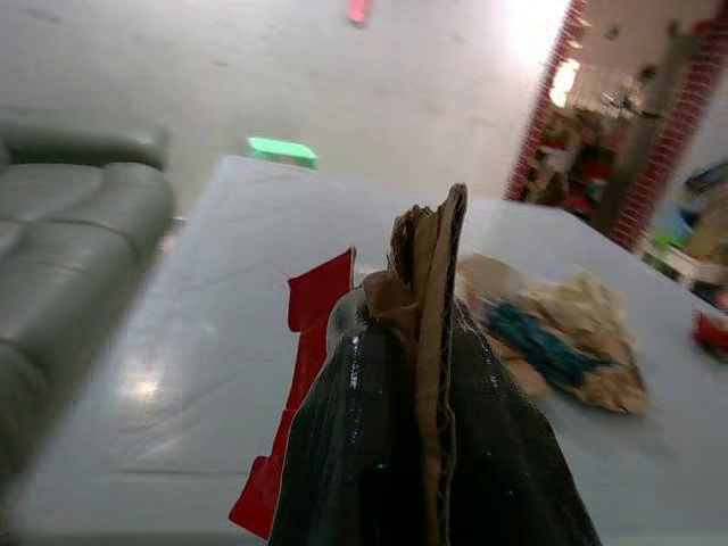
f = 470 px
Operator: Could you estimate how far the spot at pixel (569, 494) is from the camera (mm)? Digits only.
Robot: 60
Operator: Checking: how far is the spot at pixel (17, 411) from my camera right now (mm)? Digits only.
Robot: 760
Operator: Depth reading at the spot at pixel (146, 404) (mm)? Digits only.
Robot: 278
